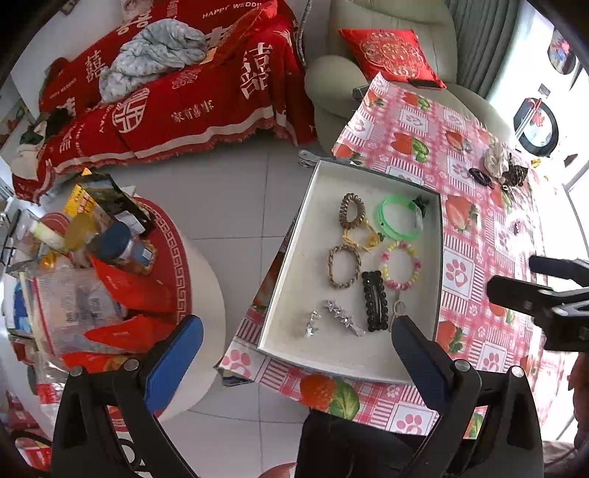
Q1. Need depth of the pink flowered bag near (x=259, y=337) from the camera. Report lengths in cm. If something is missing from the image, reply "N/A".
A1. N/A

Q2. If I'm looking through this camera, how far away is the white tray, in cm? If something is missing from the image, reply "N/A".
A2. about 30.9 centimetres

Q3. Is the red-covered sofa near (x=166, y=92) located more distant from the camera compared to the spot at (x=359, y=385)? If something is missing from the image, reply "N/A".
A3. yep

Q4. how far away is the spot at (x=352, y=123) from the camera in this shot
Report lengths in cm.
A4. about 40.7 centimetres

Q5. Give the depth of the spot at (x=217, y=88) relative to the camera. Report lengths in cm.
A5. about 75.7 centimetres

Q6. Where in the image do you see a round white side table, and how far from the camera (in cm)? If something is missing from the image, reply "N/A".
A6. (x=205, y=306), 58.3 centimetres

